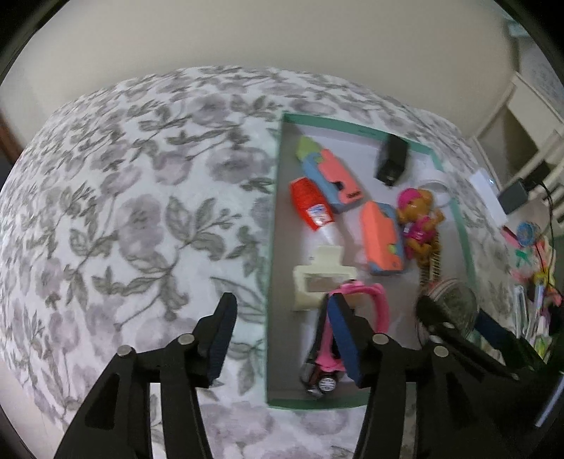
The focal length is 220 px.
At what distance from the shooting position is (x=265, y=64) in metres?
0.343

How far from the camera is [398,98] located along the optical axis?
0.352 m

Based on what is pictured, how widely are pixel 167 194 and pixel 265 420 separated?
23.6cm

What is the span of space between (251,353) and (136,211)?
184 mm

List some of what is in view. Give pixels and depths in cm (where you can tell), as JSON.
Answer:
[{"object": "bedspread", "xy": [123, 211], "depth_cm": 19.3}, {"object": "glue bottle", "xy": [311, 208], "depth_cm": 18.8}, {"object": "pink band", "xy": [328, 349]}, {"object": "green-rimmed tray", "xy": [275, 282]}, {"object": "cream hair clip", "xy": [322, 272], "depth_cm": 16.1}]

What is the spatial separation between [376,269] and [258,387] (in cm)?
14.0

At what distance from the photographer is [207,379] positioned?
0.062m

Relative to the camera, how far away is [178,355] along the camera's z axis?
0.214 ft

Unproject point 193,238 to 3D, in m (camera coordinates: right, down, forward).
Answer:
(-0.081, -0.004, 0.190)

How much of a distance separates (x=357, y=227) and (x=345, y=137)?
131 mm

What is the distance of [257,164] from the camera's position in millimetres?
229

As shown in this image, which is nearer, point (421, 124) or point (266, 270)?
point (266, 270)

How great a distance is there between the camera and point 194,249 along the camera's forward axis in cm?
18.6

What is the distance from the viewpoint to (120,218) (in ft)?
0.622

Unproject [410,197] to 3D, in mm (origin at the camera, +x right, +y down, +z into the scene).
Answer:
(132, -47, 190)

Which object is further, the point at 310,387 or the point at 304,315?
the point at 304,315

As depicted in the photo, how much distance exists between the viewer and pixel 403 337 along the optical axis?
167mm

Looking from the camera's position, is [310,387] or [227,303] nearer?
[227,303]
